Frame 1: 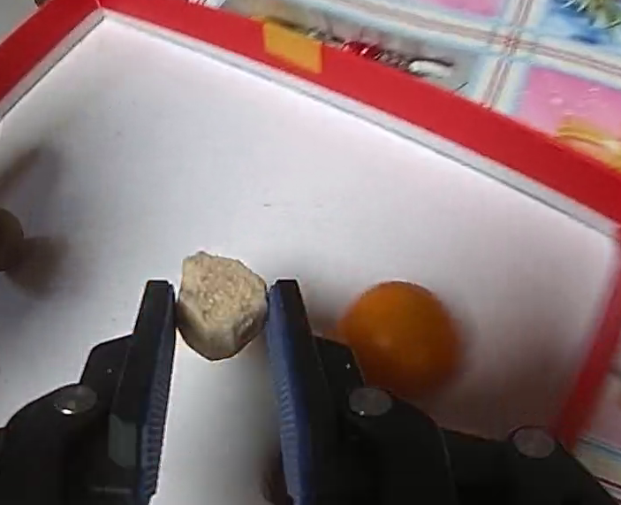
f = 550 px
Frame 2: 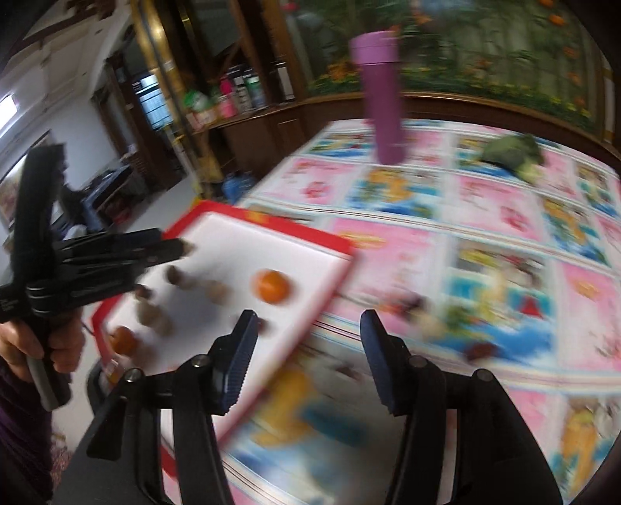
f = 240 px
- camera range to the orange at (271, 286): 20 centimeters
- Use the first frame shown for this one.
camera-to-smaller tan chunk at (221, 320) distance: 12 centimeters
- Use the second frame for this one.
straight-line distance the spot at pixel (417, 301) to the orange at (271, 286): 13 centimeters
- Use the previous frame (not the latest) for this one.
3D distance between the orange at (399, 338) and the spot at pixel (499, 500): 6 centimeters
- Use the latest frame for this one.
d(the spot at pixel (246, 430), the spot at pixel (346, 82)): 143 centimeters
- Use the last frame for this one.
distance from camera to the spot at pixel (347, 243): 22 centimeters
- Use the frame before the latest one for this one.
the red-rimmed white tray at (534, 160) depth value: 16 centimeters
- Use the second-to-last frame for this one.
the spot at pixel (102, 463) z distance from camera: 7 centimeters
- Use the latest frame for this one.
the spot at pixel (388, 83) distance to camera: 26 centimeters
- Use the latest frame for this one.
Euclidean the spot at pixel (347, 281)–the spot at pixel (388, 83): 29 centimeters
